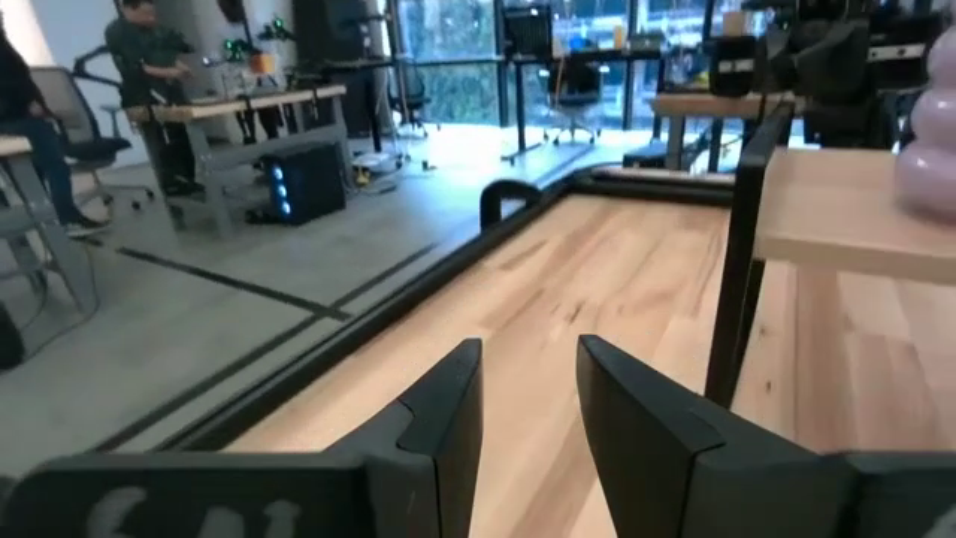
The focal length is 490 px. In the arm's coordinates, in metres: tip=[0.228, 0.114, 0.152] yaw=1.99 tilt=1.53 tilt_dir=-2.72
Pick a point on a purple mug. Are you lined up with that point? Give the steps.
Purple mug: pixel (931, 142)
Spot straight below the gripper: below the picture
Gap right in the picture ≈ 0.185 m
Gap up in the picture ≈ 0.120 m
Picture right, in the arm's axes = (cos(yaw), sin(yaw)) = (cos(1.99), sin(1.99)) = (-0.407, 0.913)
Picture up, in the arm's axes = (-sin(yaw), cos(yaw)) = (-0.913, -0.407)
Move = gap right × picture right + gap up × picture up = 0.185 × (-0.407, 0.913) + 0.120 × (-0.913, -0.407) = (-0.185, 0.120) m
New position = tip + move = (0.228, 0.114) + (-0.185, 0.120) = (0.043, 0.234) m
Distance to move = √((-0.185)² + 0.120²) = 0.221 m
Lined up (within 0.02 m)? 0.221 ≥ 0.02, so no
